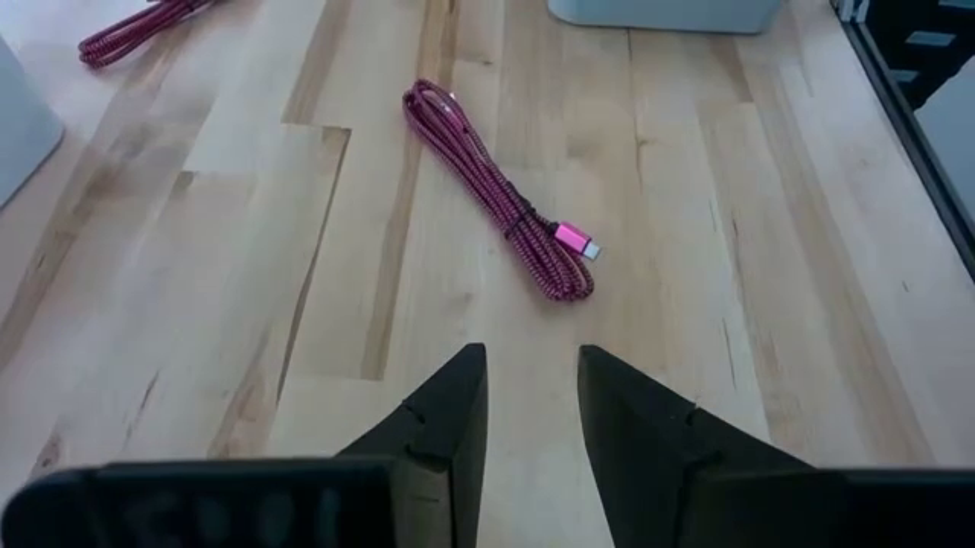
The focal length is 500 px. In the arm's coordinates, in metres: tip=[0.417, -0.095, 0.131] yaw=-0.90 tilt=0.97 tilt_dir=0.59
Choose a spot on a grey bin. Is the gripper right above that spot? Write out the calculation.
Grey bin: pixel (742, 22)
Going straight down, the gripper lands at: (486, 486)
Error right in the picture ≈ 0.188 m
Error up in the picture ≈ 0.327 m
Picture right, in the arm's axes = (cos(yaw), sin(yaw)) = (cos(-0.90), sin(-0.90)) = (0.622, -0.783)
Picture up, in the arm's axes = (-sin(yaw), cos(yaw)) = (0.783, 0.622)
Move = error right · picture right + error up · picture up = 0.188 · (0.622, -0.783) + 0.327 · (0.783, 0.622) = (0.373, 0.056) m
New position = tip + move = (0.417, -0.095) + (0.373, 0.056) = (0.790, -0.039) m
Length of the move = √(0.373² + 0.056²) = 0.377 m
Lined up (within 0.02 m)? 0.377 ≥ 0.02, so no
